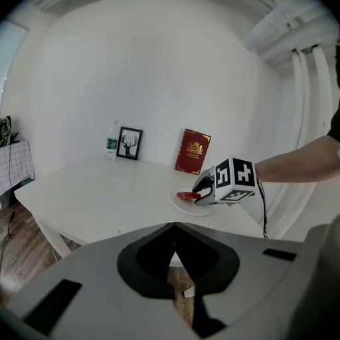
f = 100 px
Operator: So how far is the spot at (125, 95) from the spot at (104, 228) in centimeters?
Robot: approx 73.6 cm
Operator: Can you tell me which is farther away, the spot at (104, 228) or the spot at (83, 154)?
Robot: Farther: the spot at (83, 154)
Operator: If I'm looking through this camera, how far away is the spot at (185, 212) in centimeters?
Robot: 27.4 cm.
Operator: Need depth of the spot at (147, 170) from the camera. Give it in centimeters.
Robot: Roughly 51.7 cm.
Operator: Camera distance of the spot at (188, 130) in centimeters?
Robot: About 59.2 cm.
Operator: The spot at (136, 106): less than 30 cm from camera?
Robot: no
Operator: Estimate the distance that separates the spot at (83, 154) and the spot at (136, 106). Give it in centimeters.
Robot: My estimate is 55.0 cm.
